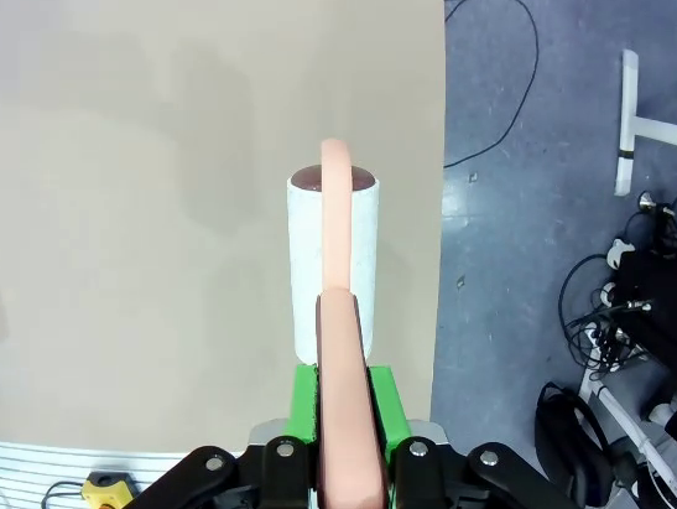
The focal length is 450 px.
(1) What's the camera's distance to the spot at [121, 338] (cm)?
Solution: Around 38.9 cm.
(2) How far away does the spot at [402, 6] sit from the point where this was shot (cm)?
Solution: Around 31.8 cm.
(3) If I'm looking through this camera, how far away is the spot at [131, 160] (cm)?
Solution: Around 33.9 cm.
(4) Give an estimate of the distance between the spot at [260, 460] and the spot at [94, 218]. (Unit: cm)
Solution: Around 32.4 cm.
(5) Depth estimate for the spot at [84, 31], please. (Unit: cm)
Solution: Around 29.8 cm.
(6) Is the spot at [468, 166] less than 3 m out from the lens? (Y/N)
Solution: Y.
